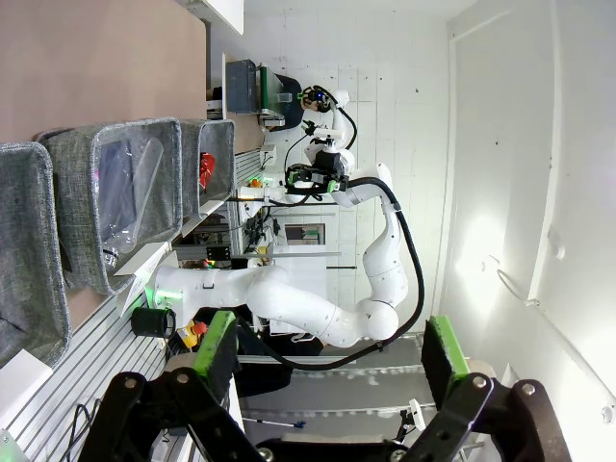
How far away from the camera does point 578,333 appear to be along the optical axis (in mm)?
1665

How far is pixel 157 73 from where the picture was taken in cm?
66.6

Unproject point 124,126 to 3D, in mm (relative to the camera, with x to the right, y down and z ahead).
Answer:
(-240, -144, 399)

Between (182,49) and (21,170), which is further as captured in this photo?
(182,49)

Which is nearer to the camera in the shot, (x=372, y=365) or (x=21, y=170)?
(x=21, y=170)

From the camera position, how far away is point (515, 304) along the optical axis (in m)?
2.475

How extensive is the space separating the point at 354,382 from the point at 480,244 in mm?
1875

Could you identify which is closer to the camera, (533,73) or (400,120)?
(533,73)

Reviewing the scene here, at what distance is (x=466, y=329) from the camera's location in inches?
132.65

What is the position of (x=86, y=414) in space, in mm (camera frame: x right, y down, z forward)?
(-470, 378, 565)

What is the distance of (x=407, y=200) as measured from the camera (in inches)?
152.62

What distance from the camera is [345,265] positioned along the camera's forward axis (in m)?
4.056

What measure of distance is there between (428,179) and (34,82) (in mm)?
3907

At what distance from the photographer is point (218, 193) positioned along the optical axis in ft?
3.288

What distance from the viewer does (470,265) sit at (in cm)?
333.6

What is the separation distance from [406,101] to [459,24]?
1126 millimetres

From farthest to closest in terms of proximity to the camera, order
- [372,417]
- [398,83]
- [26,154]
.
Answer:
[398,83], [372,417], [26,154]

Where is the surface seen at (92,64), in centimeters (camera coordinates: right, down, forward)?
(-34.5, -27.4, 43.7)

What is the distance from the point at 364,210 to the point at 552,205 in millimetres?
2128

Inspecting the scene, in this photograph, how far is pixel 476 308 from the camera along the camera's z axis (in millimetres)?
3160

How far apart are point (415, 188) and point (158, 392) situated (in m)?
3.989

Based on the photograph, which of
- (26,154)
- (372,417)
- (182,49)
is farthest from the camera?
(372,417)

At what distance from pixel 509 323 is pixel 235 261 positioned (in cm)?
226.7
